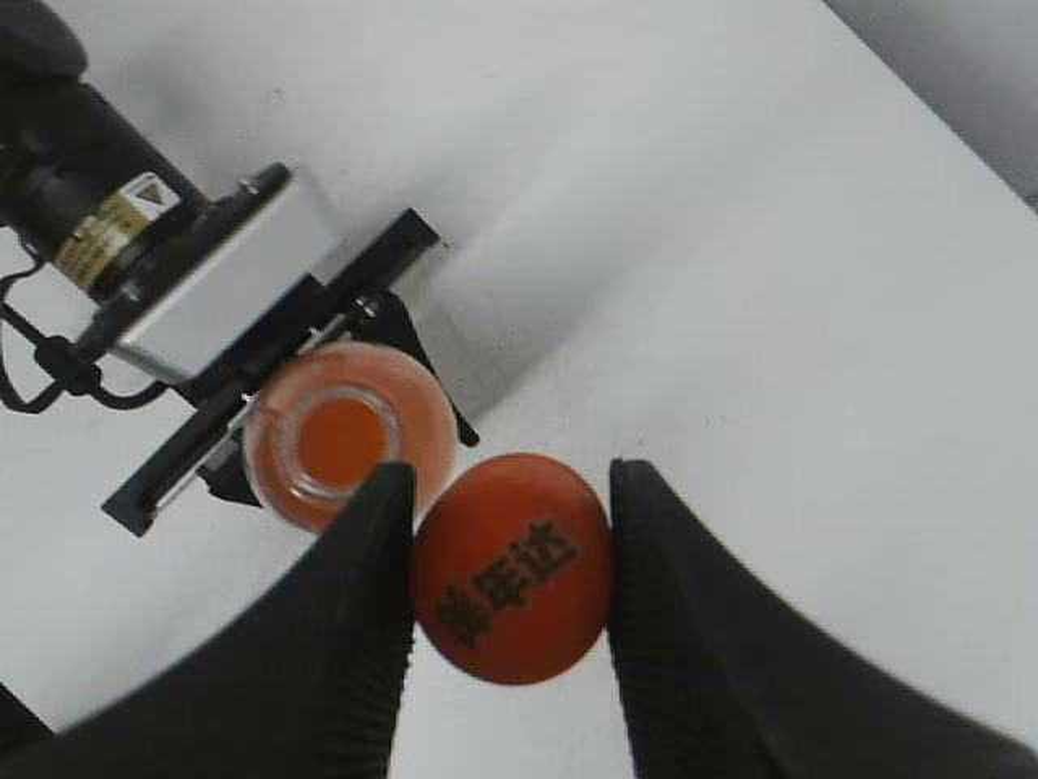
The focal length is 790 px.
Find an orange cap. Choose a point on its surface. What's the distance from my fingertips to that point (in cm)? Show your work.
Where the fingertips would meet: at (515, 527), depth ≈ 12.1 cm
Orange cap: at (514, 565), depth ≈ 10.4 cm
Forward = object depth - fingertip depth = 10.4 - 12.1 = -1.7 cm
Right of the fingertips ≈ 0.0 cm
Down from the fingertips ≈ 0.1 cm
Total distance = √(forward² + right² + down²) = √((-1.7)² + 0.0² + 0.1²) = 1.7 cm
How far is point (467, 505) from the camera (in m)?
0.107
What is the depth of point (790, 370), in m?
0.438
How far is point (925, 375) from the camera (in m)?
0.447
